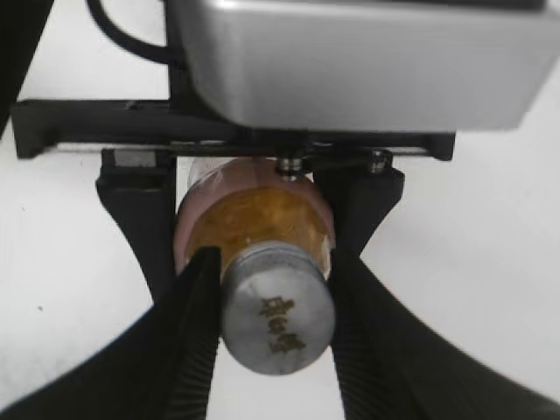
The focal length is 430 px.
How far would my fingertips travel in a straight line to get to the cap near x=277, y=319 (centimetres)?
2.3

